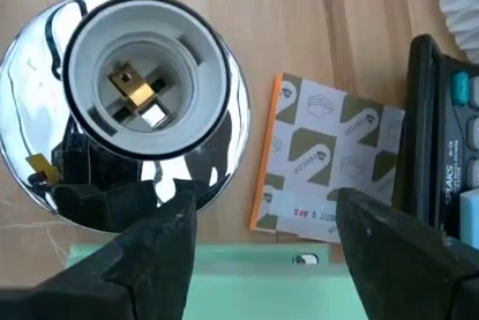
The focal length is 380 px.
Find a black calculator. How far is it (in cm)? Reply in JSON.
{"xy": [477, 121], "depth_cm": 18.8}
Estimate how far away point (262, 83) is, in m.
0.18
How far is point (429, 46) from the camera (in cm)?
16.4
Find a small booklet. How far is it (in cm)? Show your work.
Location: (332, 134)
Endpoints: (315, 239), (341, 91)
Apparent span = √((341 - 315)² + (239 - 91)²) = 150 px
Actual span ≈ 7.4 cm
Depth = focal length × actual span / apparent span = 380 × 7.4 / 150 = 18.7 cm
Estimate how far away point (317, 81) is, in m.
0.19
